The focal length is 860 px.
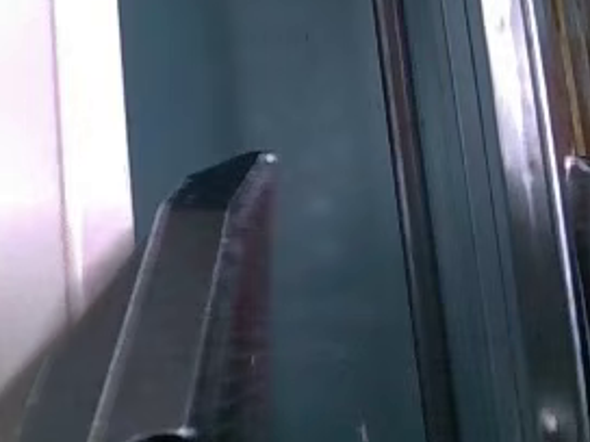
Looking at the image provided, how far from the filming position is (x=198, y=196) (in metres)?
0.09

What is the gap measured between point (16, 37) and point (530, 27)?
0.06 m

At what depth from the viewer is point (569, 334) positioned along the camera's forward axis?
9.4 cm

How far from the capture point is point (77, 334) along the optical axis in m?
0.07

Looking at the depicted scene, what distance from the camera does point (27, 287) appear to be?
0.08 meters

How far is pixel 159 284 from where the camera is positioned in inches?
2.95

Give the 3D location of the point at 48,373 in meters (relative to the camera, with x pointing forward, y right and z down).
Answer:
(0.070, -0.020, 0.012)

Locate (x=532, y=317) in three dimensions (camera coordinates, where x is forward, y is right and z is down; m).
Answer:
(0.095, 0.026, 0.010)

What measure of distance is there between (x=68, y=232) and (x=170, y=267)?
1.6 centimetres

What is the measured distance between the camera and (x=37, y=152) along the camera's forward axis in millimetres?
89

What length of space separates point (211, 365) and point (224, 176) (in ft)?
0.11

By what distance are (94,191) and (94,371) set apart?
0.086 feet

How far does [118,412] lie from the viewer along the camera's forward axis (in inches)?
2.46

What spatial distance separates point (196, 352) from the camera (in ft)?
0.22

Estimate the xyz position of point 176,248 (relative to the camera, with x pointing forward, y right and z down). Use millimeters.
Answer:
(80, -11, 2)

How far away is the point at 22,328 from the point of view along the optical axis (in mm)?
83
